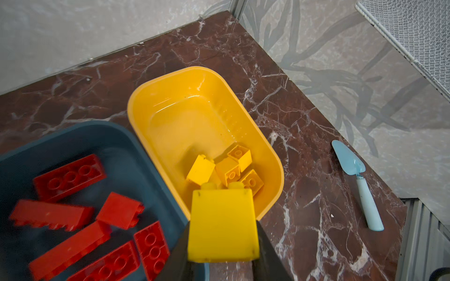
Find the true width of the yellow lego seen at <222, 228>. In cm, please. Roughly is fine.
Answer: approx. 3 cm
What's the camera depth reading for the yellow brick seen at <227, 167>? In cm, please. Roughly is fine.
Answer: approx. 27 cm
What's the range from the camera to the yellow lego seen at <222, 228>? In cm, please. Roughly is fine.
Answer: approx. 7 cm
